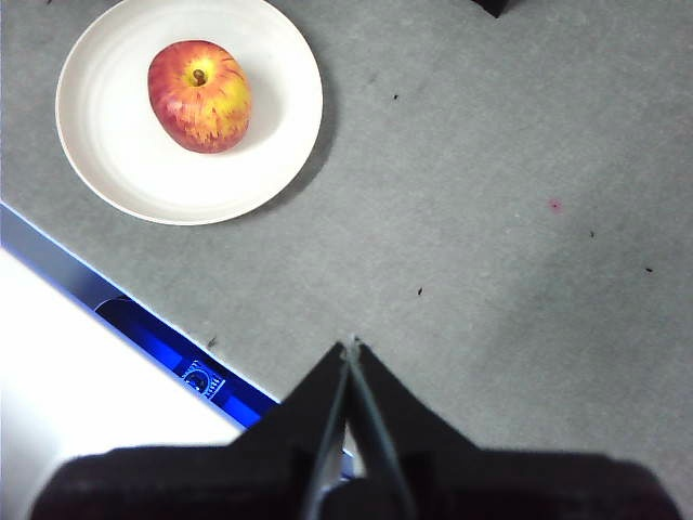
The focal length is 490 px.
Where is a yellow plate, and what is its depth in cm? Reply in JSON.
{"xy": [131, 179], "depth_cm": 37.3}
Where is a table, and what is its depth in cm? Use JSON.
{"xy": [487, 217], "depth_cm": 39.3}
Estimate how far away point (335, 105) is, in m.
0.405
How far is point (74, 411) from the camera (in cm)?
34.7
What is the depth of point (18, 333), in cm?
35.5
